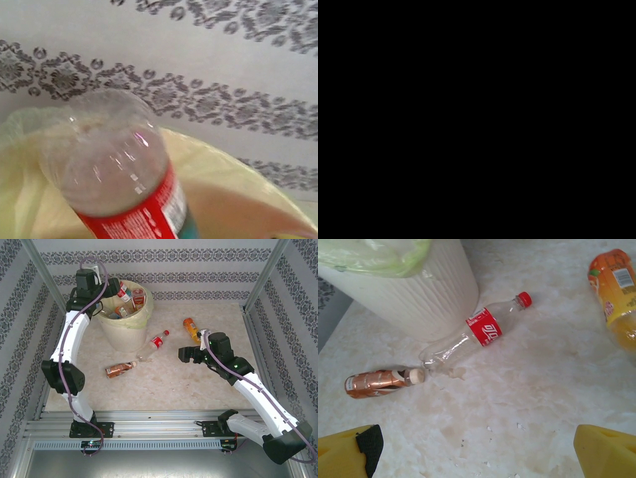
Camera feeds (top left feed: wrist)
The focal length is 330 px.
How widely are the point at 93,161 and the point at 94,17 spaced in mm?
192

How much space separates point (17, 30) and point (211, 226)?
0.247m

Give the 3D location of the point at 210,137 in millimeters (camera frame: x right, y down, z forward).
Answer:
(72, 25, 477)

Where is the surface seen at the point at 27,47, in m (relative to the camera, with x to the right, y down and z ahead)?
(-0.132, -0.072, 0.319)

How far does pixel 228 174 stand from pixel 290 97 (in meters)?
0.249

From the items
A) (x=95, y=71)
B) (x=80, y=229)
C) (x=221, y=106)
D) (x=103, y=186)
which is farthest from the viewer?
(x=221, y=106)

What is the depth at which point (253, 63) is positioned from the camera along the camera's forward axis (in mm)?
382

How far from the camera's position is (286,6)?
1.089 feet

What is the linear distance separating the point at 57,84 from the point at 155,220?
9.43 inches

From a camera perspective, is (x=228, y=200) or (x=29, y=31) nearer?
(x=228, y=200)

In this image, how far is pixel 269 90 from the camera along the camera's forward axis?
42.1 cm

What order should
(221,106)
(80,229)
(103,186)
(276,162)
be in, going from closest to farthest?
1. (103,186)
2. (80,229)
3. (221,106)
4. (276,162)

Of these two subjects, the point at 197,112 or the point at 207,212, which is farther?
the point at 197,112

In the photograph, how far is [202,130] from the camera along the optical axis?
462 millimetres

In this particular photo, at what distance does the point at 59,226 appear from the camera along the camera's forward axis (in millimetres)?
265

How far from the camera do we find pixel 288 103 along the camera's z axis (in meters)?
0.445

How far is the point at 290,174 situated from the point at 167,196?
1.564 feet

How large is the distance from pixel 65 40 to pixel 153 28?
88mm

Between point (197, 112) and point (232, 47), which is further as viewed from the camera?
point (197, 112)

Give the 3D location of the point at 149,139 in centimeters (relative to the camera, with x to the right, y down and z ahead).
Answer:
(-0.5, 1.0, 16.2)

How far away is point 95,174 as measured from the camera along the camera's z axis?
0.156m

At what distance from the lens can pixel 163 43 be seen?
34.2cm

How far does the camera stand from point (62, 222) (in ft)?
0.865
